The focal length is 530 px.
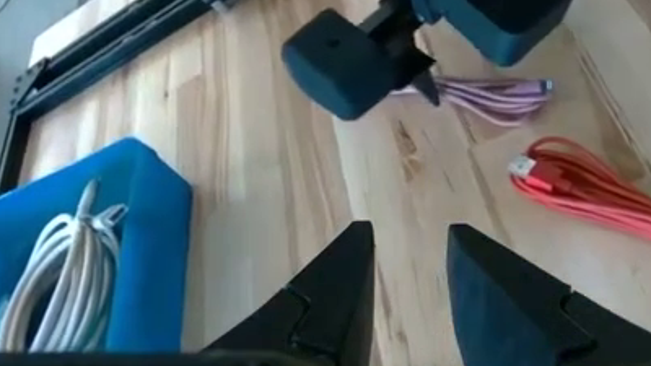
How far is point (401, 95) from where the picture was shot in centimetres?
38.7

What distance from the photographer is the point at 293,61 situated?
0.295m

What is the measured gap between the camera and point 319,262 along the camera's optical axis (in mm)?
86

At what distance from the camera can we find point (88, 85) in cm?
66.1

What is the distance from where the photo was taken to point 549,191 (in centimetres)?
27.6

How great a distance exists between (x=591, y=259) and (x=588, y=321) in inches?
9.16

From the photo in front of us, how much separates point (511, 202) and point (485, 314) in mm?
242

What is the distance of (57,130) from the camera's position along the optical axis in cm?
65.1

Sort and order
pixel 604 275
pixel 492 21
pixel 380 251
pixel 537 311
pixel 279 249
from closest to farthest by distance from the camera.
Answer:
1. pixel 537 311
2. pixel 492 21
3. pixel 604 275
4. pixel 380 251
5. pixel 279 249

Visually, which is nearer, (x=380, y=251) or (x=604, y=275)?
(x=604, y=275)

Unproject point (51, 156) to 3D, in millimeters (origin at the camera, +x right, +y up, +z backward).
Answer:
(-317, 31, -635)

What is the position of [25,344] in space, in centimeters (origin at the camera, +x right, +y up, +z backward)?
(-25.6, -13.8, -47.5)

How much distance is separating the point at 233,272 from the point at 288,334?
1.159 ft

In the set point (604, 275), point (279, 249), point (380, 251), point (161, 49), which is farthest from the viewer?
point (161, 49)

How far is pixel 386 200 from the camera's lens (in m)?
0.357

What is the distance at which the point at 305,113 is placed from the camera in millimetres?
437

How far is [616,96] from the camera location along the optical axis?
0.967 feet

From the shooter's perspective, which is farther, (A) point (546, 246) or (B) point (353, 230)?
(A) point (546, 246)

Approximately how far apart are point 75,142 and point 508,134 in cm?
49.3

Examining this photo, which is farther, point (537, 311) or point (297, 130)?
point (297, 130)

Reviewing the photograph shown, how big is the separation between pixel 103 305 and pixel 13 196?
0.544 feet

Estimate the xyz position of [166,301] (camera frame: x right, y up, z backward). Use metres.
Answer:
(-0.116, -0.087, -0.402)

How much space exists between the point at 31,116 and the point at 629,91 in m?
0.682
